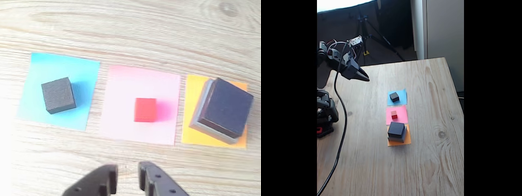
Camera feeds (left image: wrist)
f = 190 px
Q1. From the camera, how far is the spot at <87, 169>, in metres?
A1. 0.315 m

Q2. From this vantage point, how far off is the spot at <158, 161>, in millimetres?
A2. 331 mm

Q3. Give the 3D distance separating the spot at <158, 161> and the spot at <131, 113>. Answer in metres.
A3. 0.100 m

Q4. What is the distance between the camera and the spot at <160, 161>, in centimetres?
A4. 33.1 cm

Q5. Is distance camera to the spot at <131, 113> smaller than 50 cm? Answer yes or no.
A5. Yes

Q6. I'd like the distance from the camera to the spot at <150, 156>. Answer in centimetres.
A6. 33.2 cm

